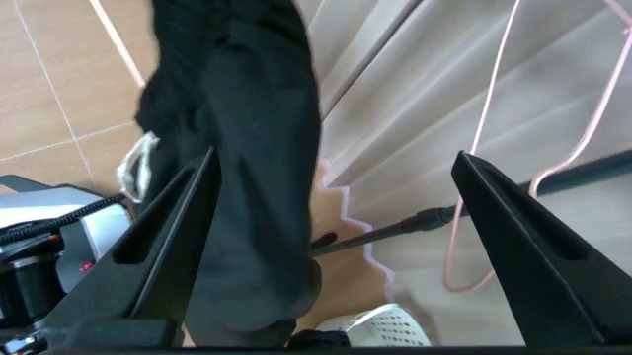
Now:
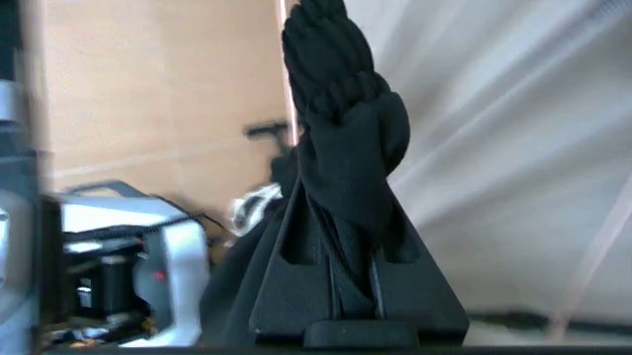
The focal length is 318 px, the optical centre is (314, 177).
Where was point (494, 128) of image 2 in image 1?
[394, 66]
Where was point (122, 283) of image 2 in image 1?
[42, 285]
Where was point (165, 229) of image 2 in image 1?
[84, 218]
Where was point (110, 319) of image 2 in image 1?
[36, 325]
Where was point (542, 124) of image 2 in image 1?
[432, 56]
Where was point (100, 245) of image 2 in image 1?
[1, 250]
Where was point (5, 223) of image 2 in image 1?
out of view
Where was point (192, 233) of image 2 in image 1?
[114, 216]
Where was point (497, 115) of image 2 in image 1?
[395, 53]
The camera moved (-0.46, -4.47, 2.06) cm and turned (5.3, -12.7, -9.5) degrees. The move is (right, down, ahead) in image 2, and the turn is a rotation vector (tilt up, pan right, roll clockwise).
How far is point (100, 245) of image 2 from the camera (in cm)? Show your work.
In image 1: (1, 250)
Lens distortion: too large to triangulate
Estimated depth ≈ 80.9 cm
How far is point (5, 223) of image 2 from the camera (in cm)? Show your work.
In image 1: out of view, so can't triangulate
Estimated depth ≈ 30.2 cm
